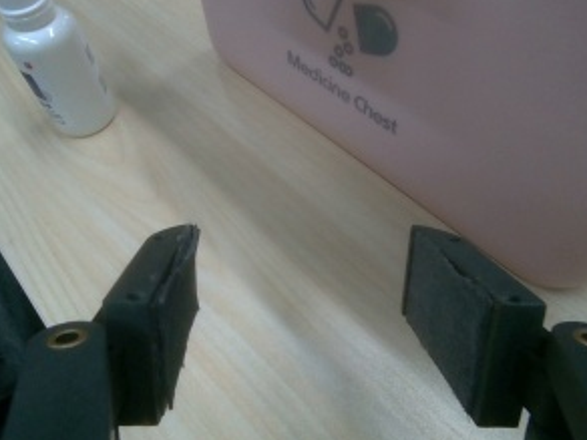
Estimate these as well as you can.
Checking pixel (x=475, y=181) against pixel (x=318, y=139), the one with less depth is pixel (x=475, y=181).
Between pixel (x=571, y=109) and pixel (x=210, y=85), the one lying at greater depth is pixel (x=210, y=85).
Pixel (x=65, y=356) sits 6.0 centimetres from the camera.
The depth at pixel (x=210, y=386) is 14.5 centimetres.
The estimated depth of pixel (x=9, y=244) from the camera is 17.6 centimetres.
The Euclidean distance from pixel (x=65, y=356) to pixel (x=210, y=85) measures 18.7 centimetres.
The Euclidean distance from pixel (x=9, y=244) to pixel (x=571, y=109) measures 20.2 centimetres.
The segment joining pixel (x=475, y=181) and pixel (x=318, y=139) has a length of 7.5 centimetres.
